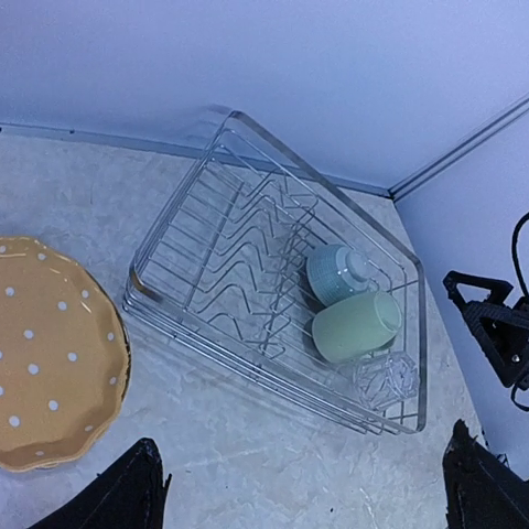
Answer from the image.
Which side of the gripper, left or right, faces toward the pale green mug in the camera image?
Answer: Right.
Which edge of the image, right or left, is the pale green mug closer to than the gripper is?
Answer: Right.
